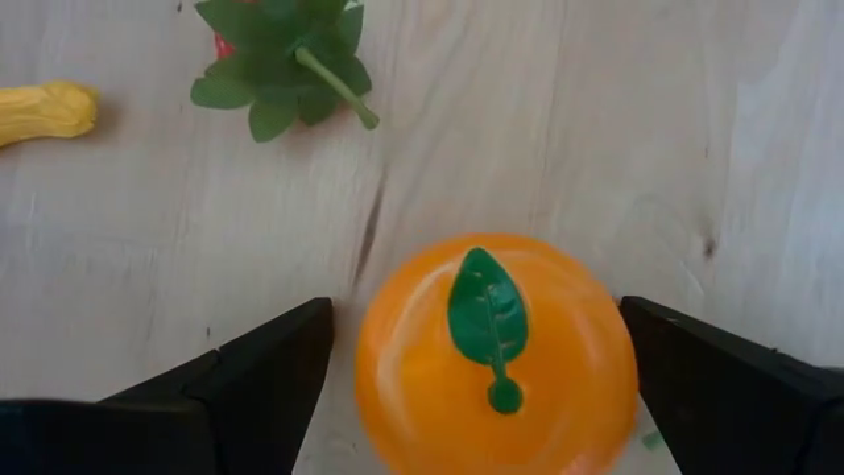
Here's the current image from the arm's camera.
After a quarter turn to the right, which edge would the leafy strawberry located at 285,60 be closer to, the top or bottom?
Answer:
top
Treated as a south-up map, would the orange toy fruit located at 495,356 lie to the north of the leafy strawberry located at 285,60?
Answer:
yes
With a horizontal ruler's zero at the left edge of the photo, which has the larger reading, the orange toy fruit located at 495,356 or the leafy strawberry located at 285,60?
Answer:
the orange toy fruit
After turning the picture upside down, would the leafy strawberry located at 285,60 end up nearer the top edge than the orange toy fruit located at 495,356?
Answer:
no
